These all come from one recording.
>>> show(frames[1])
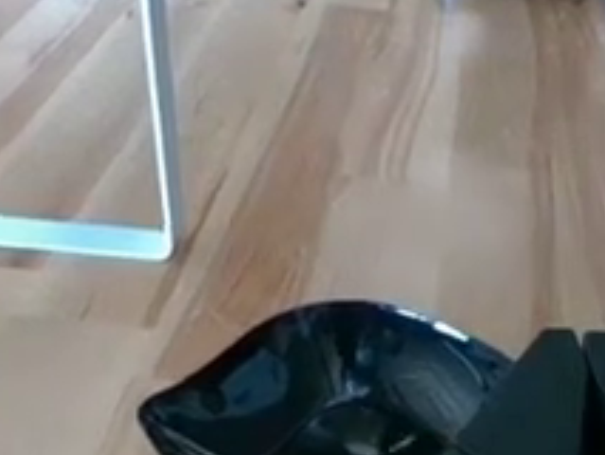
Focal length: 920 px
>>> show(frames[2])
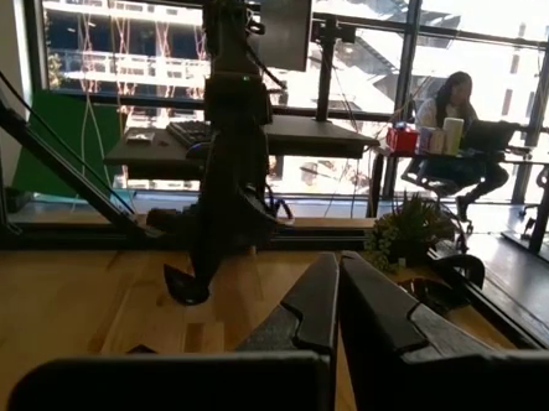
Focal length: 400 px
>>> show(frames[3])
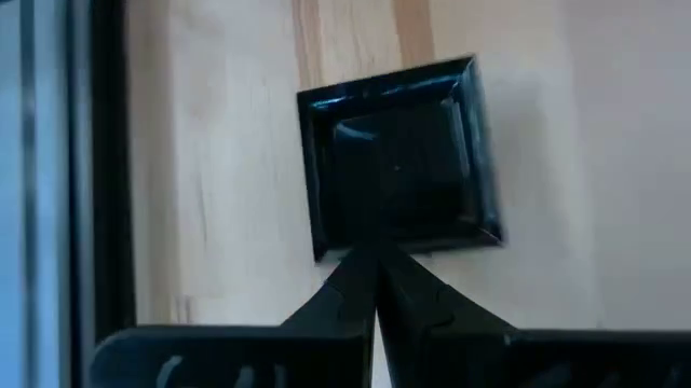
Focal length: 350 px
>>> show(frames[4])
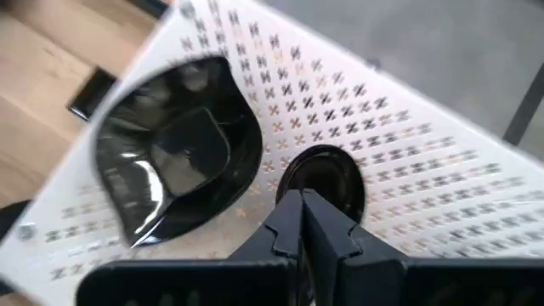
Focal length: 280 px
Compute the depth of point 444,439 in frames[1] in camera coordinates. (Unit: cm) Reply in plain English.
The depth of point 444,439 in frames[1] is 25.5 cm.

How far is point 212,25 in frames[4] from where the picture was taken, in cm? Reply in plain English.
From the look of it, point 212,25 in frames[4] is 18.3 cm from the camera.

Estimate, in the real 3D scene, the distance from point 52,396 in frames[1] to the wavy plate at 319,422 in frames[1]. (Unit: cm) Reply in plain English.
The direct distance between point 52,396 in frames[1] and the wavy plate at 319,422 in frames[1] works out to 8.1 cm.

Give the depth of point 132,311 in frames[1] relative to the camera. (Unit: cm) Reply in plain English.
From the look of it, point 132,311 in frames[1] is 32.2 cm from the camera.

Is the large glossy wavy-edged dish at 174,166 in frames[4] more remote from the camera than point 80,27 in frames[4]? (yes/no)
No.

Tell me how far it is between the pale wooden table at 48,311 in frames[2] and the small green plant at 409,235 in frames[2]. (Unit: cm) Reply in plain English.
The Euclidean distance from the pale wooden table at 48,311 in frames[2] to the small green plant at 409,235 in frames[2] measures 54.0 cm.

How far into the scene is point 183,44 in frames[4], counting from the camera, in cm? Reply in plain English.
The camera's distance to point 183,44 in frames[4] comes out to 18.2 cm.

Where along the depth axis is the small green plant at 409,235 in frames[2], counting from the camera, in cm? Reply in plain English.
The small green plant at 409,235 in frames[2] appears at a camera distance of 67.1 cm.

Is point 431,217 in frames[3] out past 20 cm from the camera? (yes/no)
No.

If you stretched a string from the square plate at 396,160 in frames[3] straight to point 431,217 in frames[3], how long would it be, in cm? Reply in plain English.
distance from the square plate at 396,160 in frames[3] to point 431,217 in frames[3] is roughly 2.2 cm

